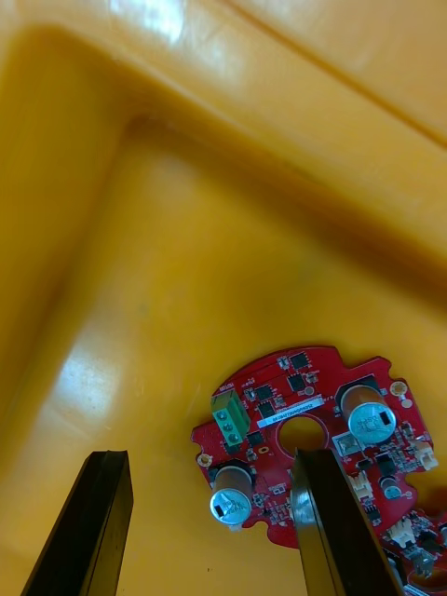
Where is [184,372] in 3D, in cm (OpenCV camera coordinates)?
(-1.2, 3.5, 15.2)

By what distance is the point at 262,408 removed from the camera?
0.149 metres

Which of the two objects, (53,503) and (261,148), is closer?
(261,148)

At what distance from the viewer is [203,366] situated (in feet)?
0.495

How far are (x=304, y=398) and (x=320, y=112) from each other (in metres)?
0.114

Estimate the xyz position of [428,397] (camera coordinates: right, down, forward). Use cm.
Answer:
(8.7, 4.4, 14.7)

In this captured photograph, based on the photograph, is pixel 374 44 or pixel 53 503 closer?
pixel 374 44

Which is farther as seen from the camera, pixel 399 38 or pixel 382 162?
pixel 399 38

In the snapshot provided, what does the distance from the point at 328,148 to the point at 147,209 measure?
0.083 metres

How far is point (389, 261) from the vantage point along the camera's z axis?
0.131 m

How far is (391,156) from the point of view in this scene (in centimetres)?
6.3

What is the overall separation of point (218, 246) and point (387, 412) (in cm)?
8.3

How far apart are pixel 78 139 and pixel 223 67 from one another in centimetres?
5.2

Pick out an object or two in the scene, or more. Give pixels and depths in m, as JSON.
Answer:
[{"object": "circuit board", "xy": [290, 372], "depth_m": 0.146}]

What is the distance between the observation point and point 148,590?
0.196 meters

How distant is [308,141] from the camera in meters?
0.063

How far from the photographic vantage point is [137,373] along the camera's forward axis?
154mm

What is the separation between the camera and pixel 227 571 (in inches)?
7.36
